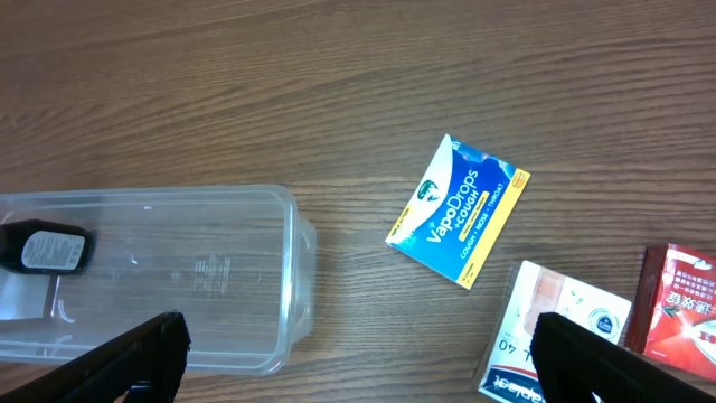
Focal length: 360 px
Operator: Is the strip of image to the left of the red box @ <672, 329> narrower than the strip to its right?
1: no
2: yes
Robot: 1
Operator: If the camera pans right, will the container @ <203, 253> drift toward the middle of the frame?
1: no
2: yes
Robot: 1
